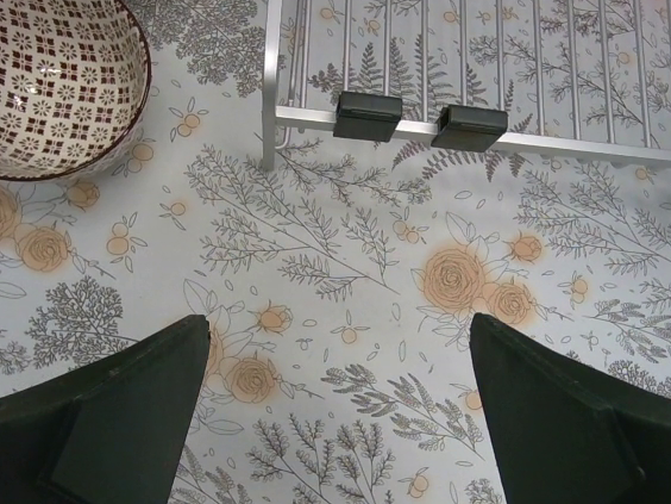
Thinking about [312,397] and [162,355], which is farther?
[312,397]

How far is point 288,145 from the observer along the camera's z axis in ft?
1.00

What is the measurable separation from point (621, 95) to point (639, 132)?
30 mm

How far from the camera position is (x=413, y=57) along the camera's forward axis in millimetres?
326

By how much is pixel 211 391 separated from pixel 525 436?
0.21 metres

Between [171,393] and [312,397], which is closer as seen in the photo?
[171,393]

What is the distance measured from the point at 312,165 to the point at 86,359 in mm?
179

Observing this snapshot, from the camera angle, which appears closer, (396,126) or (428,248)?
(396,126)

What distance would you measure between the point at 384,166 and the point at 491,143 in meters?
0.09

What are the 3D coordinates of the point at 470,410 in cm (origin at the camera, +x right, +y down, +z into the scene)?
(8.5, 9.9, 28.8)

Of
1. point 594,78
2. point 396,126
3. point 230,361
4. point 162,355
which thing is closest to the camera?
point 162,355

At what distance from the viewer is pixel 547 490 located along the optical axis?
91 millimetres

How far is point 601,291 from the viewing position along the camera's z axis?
31.0cm

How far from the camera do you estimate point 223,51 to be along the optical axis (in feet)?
1.03

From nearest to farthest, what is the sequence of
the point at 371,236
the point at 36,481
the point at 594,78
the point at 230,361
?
the point at 36,481, the point at 230,361, the point at 371,236, the point at 594,78

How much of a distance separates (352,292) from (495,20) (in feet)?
0.73

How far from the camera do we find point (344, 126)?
23.1 centimetres

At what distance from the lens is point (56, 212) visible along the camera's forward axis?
284 mm

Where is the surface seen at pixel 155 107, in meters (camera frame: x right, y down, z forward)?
(-0.115, -0.092, 0.301)

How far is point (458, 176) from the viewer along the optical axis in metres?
0.31

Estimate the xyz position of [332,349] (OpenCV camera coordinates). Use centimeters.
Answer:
(-0.2, 6.0, 28.6)

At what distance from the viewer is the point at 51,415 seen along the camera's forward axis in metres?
0.07

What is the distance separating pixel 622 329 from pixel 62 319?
35.5 centimetres
